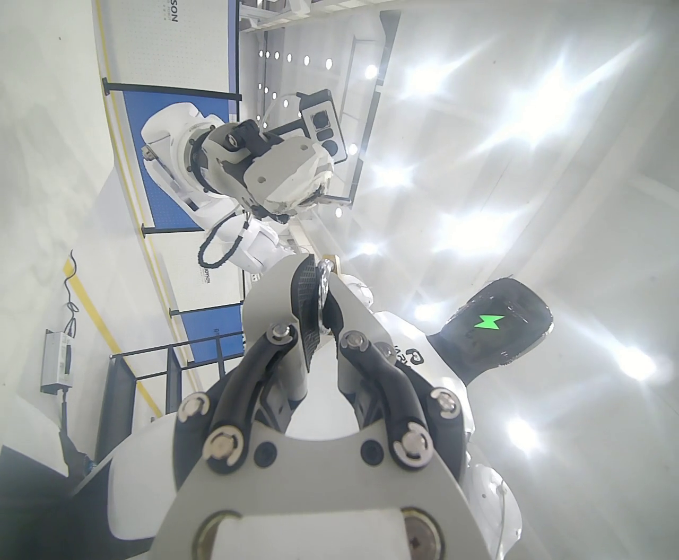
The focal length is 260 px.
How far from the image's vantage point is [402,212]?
4.72m

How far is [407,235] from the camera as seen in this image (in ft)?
15.53

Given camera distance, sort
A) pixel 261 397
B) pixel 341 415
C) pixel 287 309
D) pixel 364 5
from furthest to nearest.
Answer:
1. pixel 364 5
2. pixel 341 415
3. pixel 287 309
4. pixel 261 397

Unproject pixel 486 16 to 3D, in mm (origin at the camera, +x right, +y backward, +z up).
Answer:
(2064, -2981, 3464)

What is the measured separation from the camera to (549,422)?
2.98 m

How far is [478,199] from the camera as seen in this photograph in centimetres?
357.6

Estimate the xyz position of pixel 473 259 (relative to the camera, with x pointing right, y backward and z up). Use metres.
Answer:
(2.168, -3.765, 0.312)

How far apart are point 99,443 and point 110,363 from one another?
577 millimetres

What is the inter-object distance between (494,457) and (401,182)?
4.70 meters

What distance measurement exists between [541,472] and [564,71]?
484.4cm

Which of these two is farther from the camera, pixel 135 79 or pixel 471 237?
pixel 471 237

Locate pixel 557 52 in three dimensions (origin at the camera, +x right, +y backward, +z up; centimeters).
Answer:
(255.3, -248.7, 254.0)

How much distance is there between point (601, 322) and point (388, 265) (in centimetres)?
331.1

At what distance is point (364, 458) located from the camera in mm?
61

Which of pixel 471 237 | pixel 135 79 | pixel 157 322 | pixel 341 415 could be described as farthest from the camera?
pixel 471 237

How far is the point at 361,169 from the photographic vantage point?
5.47 metres

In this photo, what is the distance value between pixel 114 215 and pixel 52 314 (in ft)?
4.58

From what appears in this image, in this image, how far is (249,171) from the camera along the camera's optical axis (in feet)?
0.55

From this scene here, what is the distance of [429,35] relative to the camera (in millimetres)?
3679

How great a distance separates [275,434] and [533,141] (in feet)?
13.60

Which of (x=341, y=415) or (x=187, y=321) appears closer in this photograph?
(x=341, y=415)

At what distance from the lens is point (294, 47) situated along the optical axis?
6106mm
